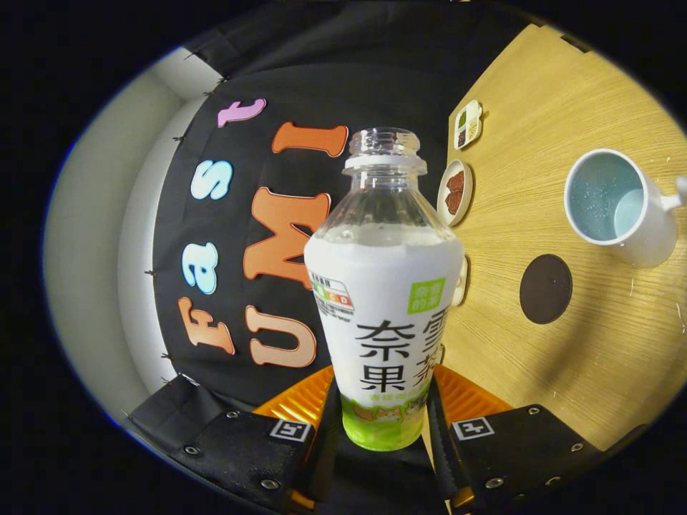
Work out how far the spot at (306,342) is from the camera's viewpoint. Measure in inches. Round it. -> approximately 31 inches
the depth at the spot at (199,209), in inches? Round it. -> approximately 32 inches
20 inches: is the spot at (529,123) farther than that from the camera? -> no
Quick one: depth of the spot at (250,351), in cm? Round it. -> approximately 83 centimeters
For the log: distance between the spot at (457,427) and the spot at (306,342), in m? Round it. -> approximately 0.81 meters
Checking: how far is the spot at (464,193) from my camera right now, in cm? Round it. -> approximately 44 centimeters
